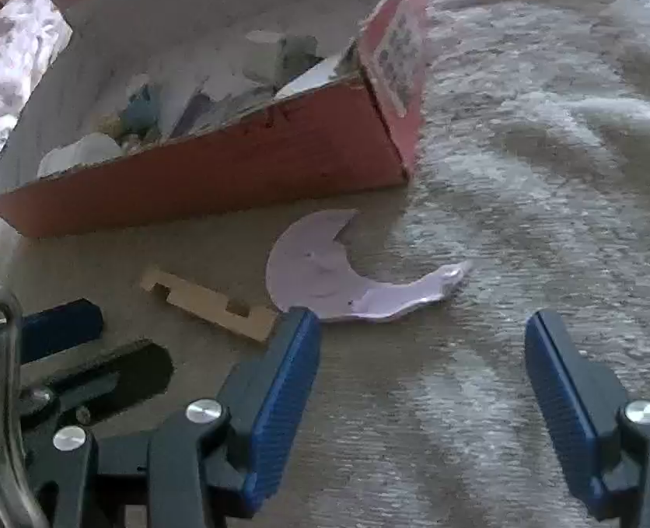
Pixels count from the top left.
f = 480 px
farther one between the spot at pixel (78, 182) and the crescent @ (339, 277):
The spot at pixel (78, 182).
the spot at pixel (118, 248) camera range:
9 in.
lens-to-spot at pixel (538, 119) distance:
6 in.
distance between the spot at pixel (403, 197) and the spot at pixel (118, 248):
6 in.
